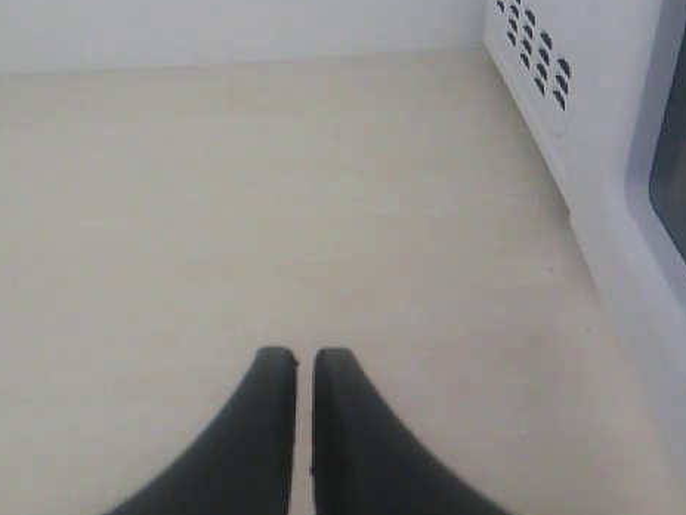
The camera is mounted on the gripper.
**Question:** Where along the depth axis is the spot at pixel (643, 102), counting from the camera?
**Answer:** 0.318m.

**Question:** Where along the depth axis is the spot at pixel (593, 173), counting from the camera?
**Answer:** 0.367m.

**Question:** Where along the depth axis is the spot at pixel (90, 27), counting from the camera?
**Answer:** 0.567m.

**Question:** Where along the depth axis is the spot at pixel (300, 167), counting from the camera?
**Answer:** 0.479m.

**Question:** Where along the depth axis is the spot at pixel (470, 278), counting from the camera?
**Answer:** 0.386m.

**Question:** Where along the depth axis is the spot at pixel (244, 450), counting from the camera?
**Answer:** 0.082m.

